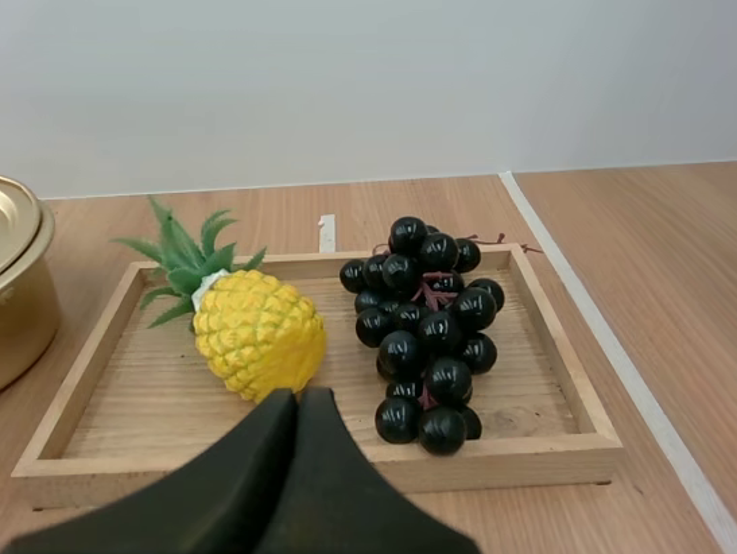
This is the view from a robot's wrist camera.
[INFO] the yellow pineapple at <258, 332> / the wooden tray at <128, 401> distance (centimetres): 9.3
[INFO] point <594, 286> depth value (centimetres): 34.9
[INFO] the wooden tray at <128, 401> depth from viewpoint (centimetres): 27.1
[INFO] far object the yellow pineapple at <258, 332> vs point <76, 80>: point <76, 80>
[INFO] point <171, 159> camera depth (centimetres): 45.9
